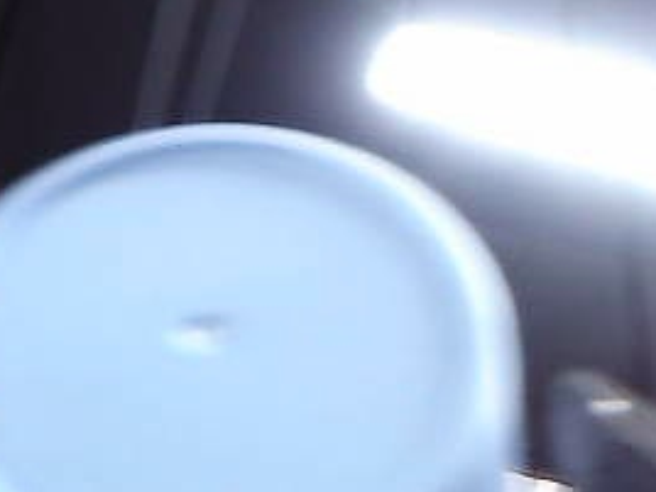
What's the depth to the pale blue cup near (219,358) (centimetres)?
Close to 10.7 cm.
Let me know the depth of the surface at (348,441). Answer in centimetres.
10.2 cm, roughly.
Quick one: depth of the surface at (179,299) (centimetres)?
Its depth is about 11.2 cm.
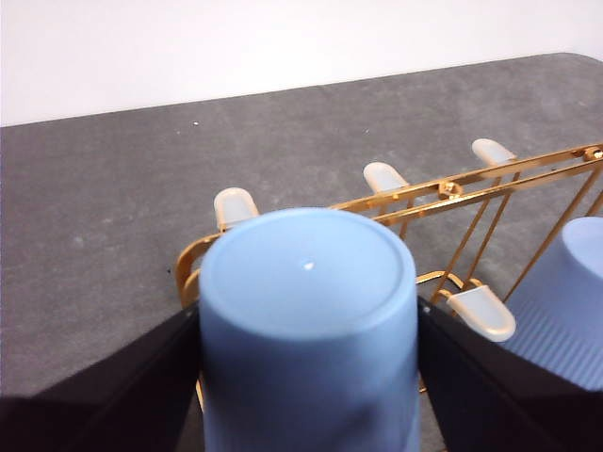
What's the depth to the cup near (308,283) (centimetres)?
Close to 9.7 cm.
Let me know the depth of the surface at (393,427). Answer in centimetres.
10.2 cm, roughly.
Quick one: depth of the surface at (219,133) (centimetres)?
Its depth is about 53.6 cm.
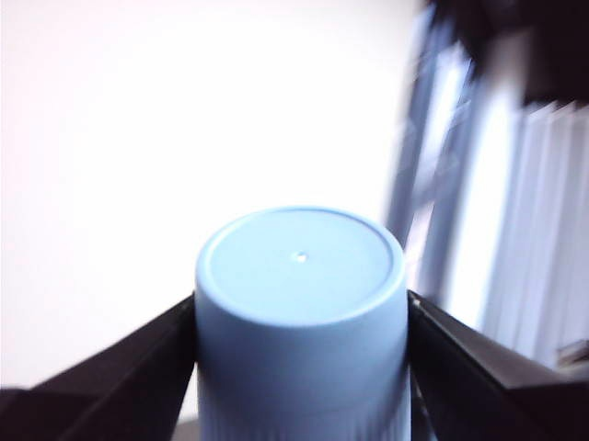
What's the depth to the surface at (123,400) (centimetres)?
Close to 8.3 cm.
Let me know the depth of the pale blue cup near (303,313). Answer in centimetres.
9.4 cm, roughly.
Quick one: depth of the surface at (101,356) (centimetres)?
Its depth is about 9.1 cm.
